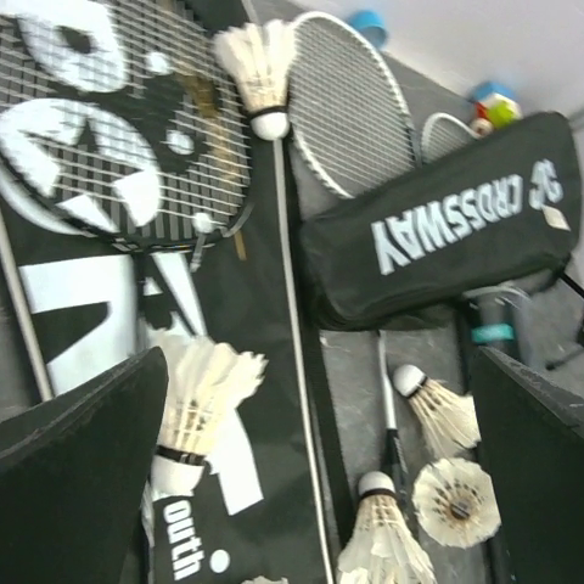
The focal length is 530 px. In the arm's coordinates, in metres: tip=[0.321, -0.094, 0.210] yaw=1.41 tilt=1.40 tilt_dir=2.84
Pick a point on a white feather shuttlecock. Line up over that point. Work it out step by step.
White feather shuttlecock: pixel (253, 49)
Spot straight below the gripper: (99, 453)
Error right in the picture ~ 0.043 m
Error up in the picture ~ 0.295 m
Picture right, in the arm's axes = (cos(yaw), sin(yaw)) = (cos(1.41), sin(1.41)) = (0.160, 0.987)
Picture up, in the arm's axes = (-sin(yaw), cos(yaw)) = (-0.987, 0.160)
Move = error right * picture right + error up * picture up = 0.043 * (0.160, 0.987) + 0.295 * (-0.987, 0.160) = (-0.284, 0.090) m
New position = tip + move = (0.321, -0.094) + (-0.284, 0.090) = (0.037, -0.004) m
Distance to move = sqrt((-0.284)**2 + 0.090**2) = 0.298 m
Lined up before the move (within 0.02 m)? 0.298 >= 0.02, so no
